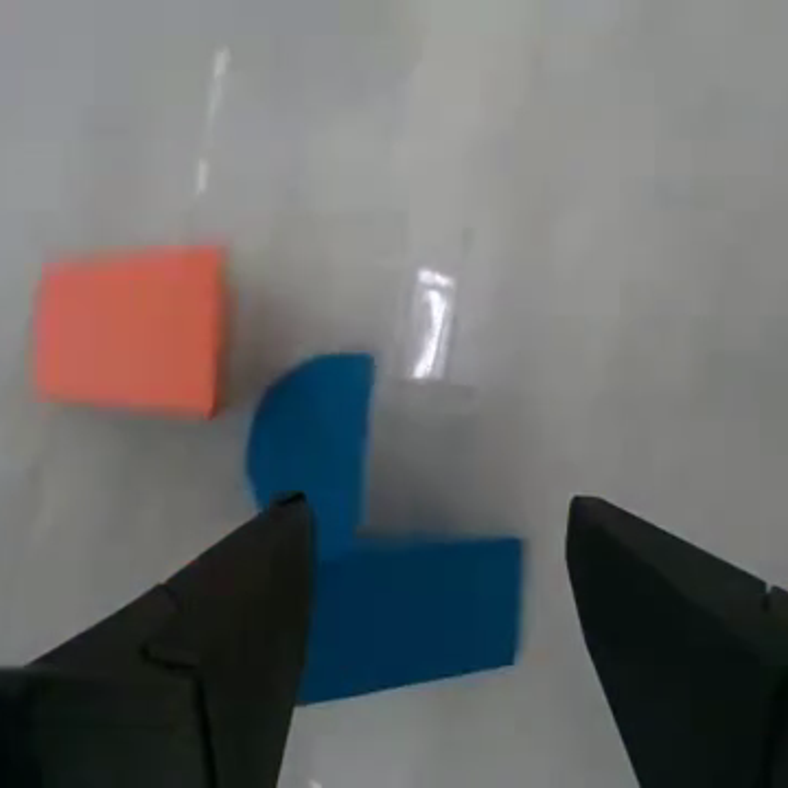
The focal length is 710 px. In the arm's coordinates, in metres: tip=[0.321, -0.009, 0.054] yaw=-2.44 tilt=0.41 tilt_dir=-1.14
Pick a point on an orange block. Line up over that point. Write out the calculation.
Orange block: at (130, 329)
Where the gripper would land: (399, 495)
Offset right in the image ≈ -0.053 m
Offset up in the image ≈ 0.033 m
Image right, in the arm's axes = (cos(yaw), sin(yaw)) = (cos(-2.44), sin(-2.44)) = (-0.764, -0.645)
Image up, in the arm's axes = (-sin(yaw), cos(yaw)) = (0.645, -0.764)
Move = offset right × image right + offset up × image up = -0.053 × (-0.764, -0.645) + 0.033 × (0.645, -0.764) = (0.062, 0.009) m
Goal = tip + move = (0.321, -0.009) + (0.062, 0.009) = (0.383, 0.000) m
Distance to move = √(0.062² + 0.009²) = 0.063 m
Lined up before moving (within 0.02 m)? 0.063 ≥ 0.02, so no
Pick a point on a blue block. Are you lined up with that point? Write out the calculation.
Blue block: at (408, 613)
Where the gripper would land: (399, 495)
Offset right in the image ≈ 0.000 m
Offset up in the image ≈ -0.023 m
Image right, in the arm's axes = (cos(yaw), sin(yaw)) = (cos(-2.44), sin(-2.44)) = (-0.764, -0.645)
Image up, in the arm's axes = (-sin(yaw), cos(yaw)) = (0.645, -0.764)
Move = offset right × image right + offset up × image up = 0.000 × (-0.764, -0.645) + (-0.023) × (0.645, -0.764) = (-0.015, 0.018) m
Goal = tip + move = (0.321, -0.009) + (-0.015, 0.018) = (0.306, 0.009) m
Distance to move = √((-0.015)² + 0.018²) = 0.023 m
Lined up (within 0.02 m)? 0.023 ≥ 0.02, so no
